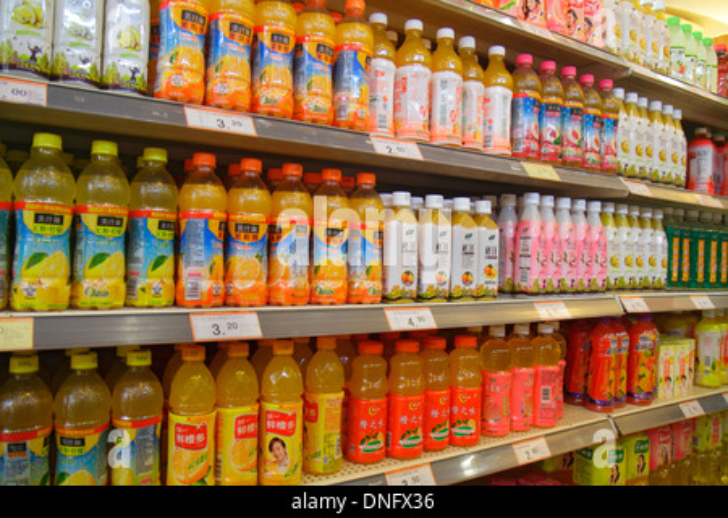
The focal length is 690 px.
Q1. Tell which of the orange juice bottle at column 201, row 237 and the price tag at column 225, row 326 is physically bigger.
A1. The orange juice bottle.

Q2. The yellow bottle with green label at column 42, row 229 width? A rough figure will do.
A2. 0.07 meters.

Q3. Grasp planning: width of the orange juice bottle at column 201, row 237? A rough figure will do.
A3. 0.06 meters.

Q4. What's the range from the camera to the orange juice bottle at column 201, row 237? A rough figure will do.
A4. 0.96 meters.

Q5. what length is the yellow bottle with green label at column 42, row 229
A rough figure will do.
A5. 0.22 meters.

